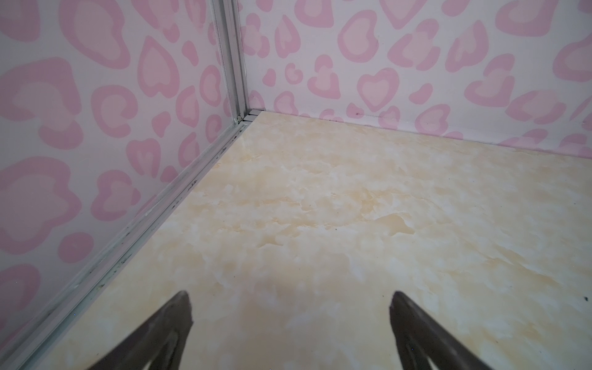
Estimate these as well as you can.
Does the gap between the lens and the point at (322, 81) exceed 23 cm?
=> Yes
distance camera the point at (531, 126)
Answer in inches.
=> 14.2 in from the camera.
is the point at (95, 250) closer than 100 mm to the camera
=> No
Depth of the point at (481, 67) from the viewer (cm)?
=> Looks like 33.5 cm.
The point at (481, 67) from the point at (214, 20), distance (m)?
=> Looks like 0.465 m.
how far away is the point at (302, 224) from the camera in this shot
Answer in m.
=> That's 0.246 m.
